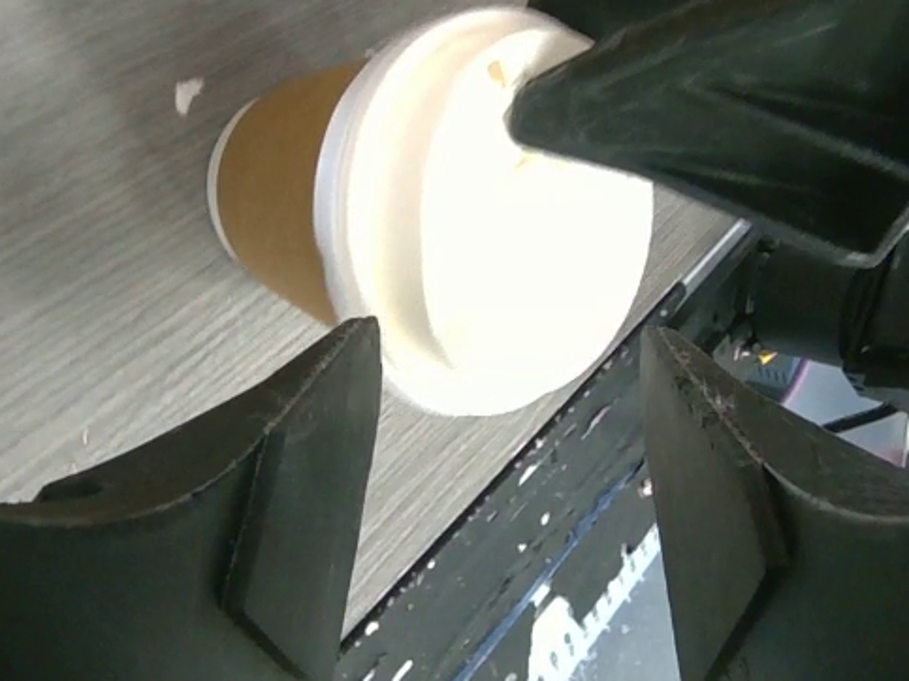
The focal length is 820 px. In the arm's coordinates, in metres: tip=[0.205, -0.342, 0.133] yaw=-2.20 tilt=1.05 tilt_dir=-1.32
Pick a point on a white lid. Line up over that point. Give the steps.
White lid: pixel (478, 234)
Going straight down, the gripper lands at: (465, 327)
Offset right in the image ≈ 0.005 m
Offset up in the image ≈ 0.017 m
Image right, in the arm's axes = (cos(yaw), sin(yaw)) = (cos(-2.20), sin(-2.20)) = (-0.589, -0.808)
Image up, in the arm's axes = (-sin(yaw), cos(yaw)) = (0.808, -0.589)
Move = offset right · image right + offset up · image up = 0.005 · (-0.589, -0.808) + 0.017 · (0.808, -0.589) = (0.011, -0.014) m
Goal = tip + move = (0.205, -0.342) + (0.011, -0.014) = (0.216, -0.356) m
Length of the move = √(0.011² + (-0.014)²) = 0.018 m
Lined up before the move (within 0.02 m)? 0.018 < 0.02, so yes
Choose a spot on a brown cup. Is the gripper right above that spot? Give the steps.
Brown cup: pixel (264, 177)
Going straight down, the gripper lands at: (465, 327)
Offset right in the image ≈ -0.004 m
Offset up in the image ≈ 0.026 m
Image right, in the arm's axes = (cos(yaw), sin(yaw)) = (cos(-2.20), sin(-2.20)) = (-0.589, -0.808)
Image up, in the arm's axes = (-sin(yaw), cos(yaw)) = (0.808, -0.589)
Move = offset right · image right + offset up · image up = -0.004 · (-0.589, -0.808) + 0.026 · (0.808, -0.589) = (0.023, -0.012) m
Goal = tip + move = (0.205, -0.342) + (0.023, -0.012) = (0.228, -0.354) m
Length of the move = √(0.023² + (-0.012)²) = 0.026 m
Lined up (within 0.02 m)? 0.026 ≥ 0.02, so no
